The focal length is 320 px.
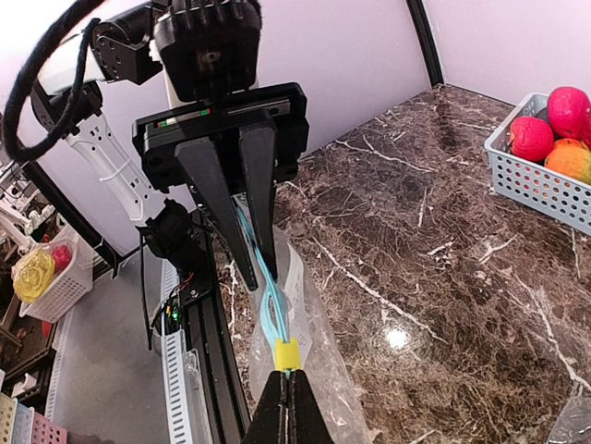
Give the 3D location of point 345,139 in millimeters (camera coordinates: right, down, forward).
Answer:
(137, -194, 713)

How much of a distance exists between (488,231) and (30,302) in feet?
3.198

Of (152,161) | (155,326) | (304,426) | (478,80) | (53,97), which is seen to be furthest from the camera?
(478,80)

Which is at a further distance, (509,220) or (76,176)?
(76,176)

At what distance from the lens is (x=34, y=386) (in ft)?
1.632

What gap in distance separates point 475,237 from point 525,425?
0.250 m

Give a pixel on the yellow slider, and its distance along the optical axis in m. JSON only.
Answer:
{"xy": [286, 352], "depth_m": 0.103}

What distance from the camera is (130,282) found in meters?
0.666

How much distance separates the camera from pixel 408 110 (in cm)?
69.0

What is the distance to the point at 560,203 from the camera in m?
0.299

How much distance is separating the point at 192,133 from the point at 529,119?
1.397 feet

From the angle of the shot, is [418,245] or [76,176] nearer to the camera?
[418,245]

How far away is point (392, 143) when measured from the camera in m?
0.618

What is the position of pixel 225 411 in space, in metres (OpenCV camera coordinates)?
(-0.078, 0.239, 0.349)

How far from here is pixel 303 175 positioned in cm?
67.4

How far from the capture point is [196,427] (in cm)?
34.2

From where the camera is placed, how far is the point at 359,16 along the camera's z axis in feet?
2.088

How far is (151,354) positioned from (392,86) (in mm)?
816
